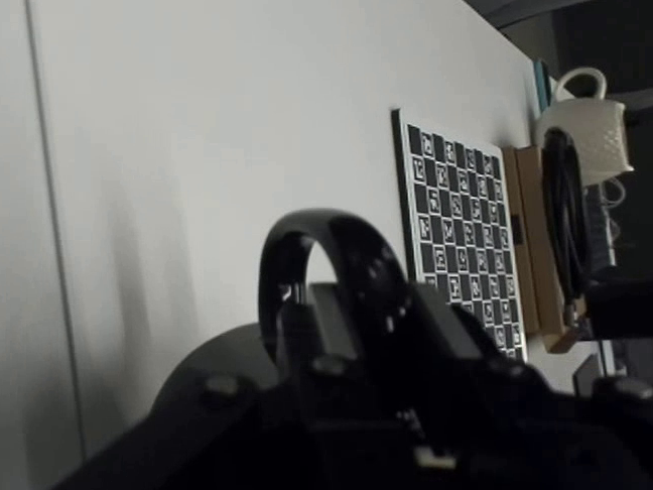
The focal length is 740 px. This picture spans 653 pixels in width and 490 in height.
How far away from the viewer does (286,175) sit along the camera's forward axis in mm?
353

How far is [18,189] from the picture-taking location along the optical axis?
201 mm

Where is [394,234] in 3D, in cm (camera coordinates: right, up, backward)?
(4.3, 0.7, -48.3)

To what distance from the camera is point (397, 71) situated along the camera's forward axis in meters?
0.52

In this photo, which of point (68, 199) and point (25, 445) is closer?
point (25, 445)

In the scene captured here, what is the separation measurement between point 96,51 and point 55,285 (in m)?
0.08

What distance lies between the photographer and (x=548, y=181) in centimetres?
81.9

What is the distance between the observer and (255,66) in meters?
0.34

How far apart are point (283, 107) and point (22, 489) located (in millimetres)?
221

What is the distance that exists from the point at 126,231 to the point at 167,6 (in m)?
0.10

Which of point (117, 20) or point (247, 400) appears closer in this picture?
point (247, 400)

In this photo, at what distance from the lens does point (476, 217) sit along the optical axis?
0.62 m

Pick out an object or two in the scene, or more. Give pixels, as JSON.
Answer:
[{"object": "white mug", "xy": [583, 131]}]

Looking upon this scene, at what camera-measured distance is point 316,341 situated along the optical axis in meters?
0.15

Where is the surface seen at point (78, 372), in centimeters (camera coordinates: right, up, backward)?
(-7.4, -3.8, -21.3)

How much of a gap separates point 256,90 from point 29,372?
182mm

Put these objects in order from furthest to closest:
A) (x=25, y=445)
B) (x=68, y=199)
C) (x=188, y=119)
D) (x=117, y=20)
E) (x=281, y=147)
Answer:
(x=281, y=147) > (x=188, y=119) > (x=117, y=20) > (x=68, y=199) > (x=25, y=445)

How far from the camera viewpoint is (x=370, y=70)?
1.561 ft
